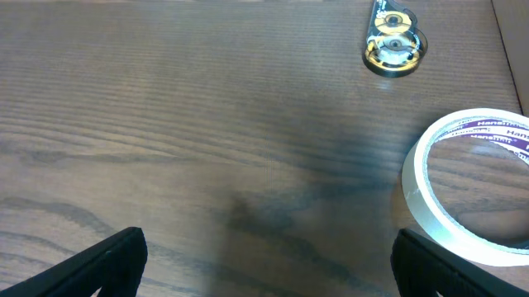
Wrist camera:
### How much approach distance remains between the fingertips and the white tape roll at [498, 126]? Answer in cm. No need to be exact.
Around 9 cm

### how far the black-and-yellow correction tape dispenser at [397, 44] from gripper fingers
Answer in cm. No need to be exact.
Around 20 cm

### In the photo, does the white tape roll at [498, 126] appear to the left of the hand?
No

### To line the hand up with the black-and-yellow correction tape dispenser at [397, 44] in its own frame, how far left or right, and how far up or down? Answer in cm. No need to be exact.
Right: 10 cm; up: 5 cm

